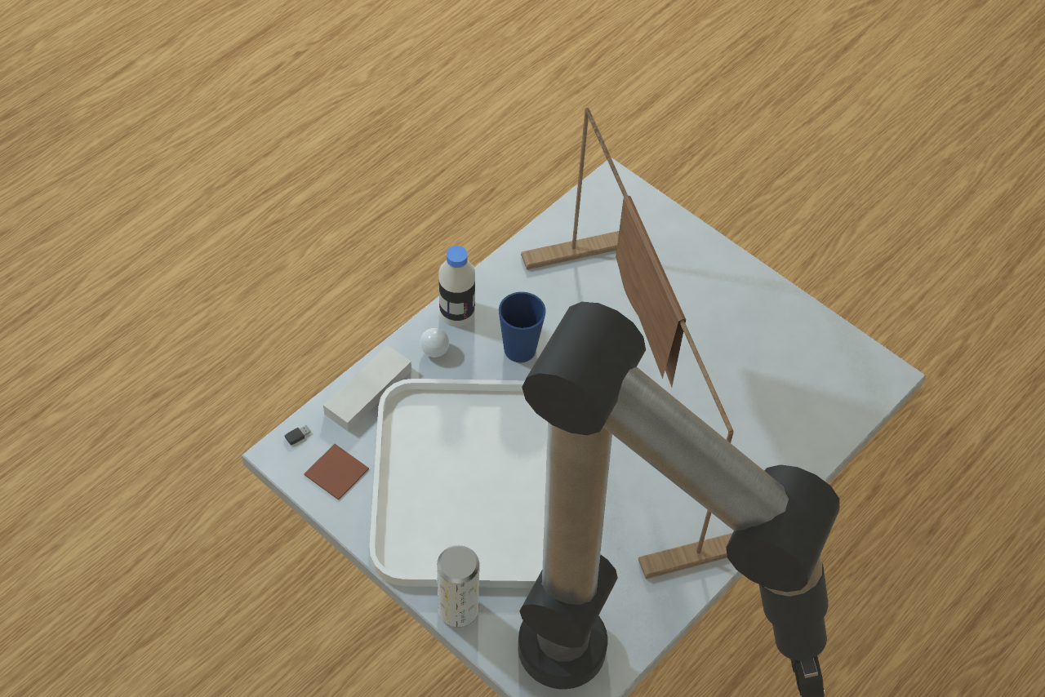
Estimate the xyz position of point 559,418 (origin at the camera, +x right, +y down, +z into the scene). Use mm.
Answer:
(36, 67, 1459)

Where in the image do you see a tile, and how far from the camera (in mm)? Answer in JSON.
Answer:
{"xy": [336, 472], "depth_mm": 2113}

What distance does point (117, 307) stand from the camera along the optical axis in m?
3.13

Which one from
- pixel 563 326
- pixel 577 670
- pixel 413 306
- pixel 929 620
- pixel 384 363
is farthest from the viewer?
pixel 413 306

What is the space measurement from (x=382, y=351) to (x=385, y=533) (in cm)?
28.7

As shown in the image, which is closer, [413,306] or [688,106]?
[413,306]

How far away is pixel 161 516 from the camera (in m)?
2.85

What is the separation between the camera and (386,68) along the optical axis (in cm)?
355.3

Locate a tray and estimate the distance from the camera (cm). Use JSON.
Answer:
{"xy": [458, 481], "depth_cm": 211.1}

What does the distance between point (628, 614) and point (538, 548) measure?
0.15 metres

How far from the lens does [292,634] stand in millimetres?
2724

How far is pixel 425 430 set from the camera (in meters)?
2.16

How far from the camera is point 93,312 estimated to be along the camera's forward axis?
3.12 m

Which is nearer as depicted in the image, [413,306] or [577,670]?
[577,670]

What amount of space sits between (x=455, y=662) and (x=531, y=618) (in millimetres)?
913

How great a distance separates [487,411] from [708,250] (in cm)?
45.8

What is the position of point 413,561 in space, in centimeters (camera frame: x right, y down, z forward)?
(-14.6, 28.4, 203.7)

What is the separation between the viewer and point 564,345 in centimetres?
143.0

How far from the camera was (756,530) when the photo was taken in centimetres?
150.0
